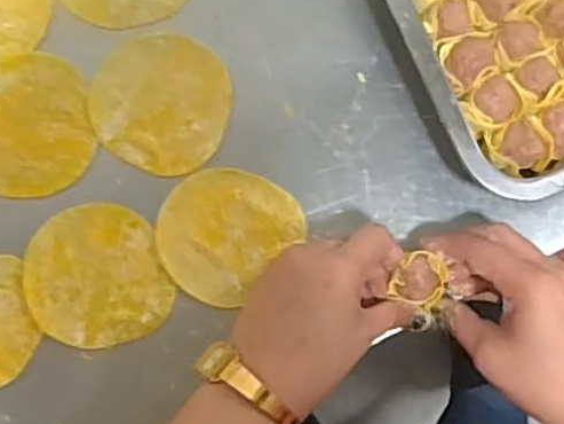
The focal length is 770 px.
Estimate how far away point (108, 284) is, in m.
0.446
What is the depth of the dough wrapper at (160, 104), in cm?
45.8
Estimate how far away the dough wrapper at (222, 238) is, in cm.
45.7
